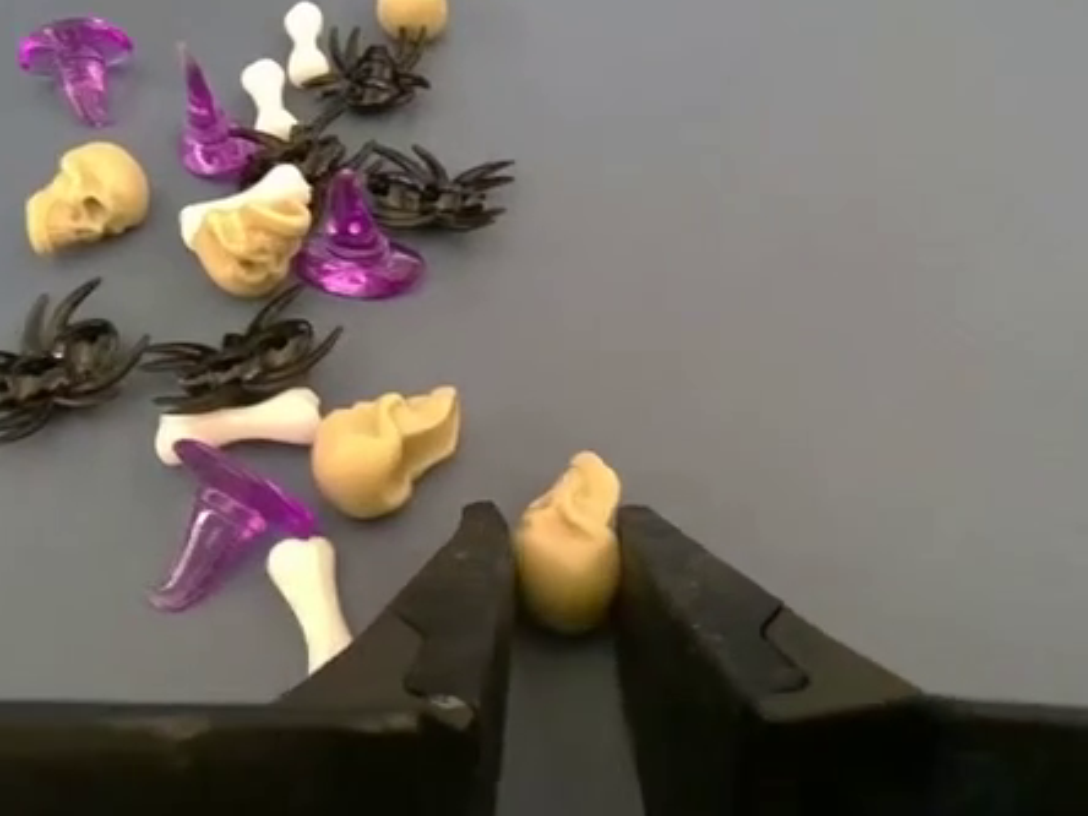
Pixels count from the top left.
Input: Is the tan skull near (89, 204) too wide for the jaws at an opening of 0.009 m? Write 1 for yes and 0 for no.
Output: 1
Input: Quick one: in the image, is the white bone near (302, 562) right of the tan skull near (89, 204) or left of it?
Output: Right
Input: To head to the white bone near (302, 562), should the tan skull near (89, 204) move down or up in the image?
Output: Down
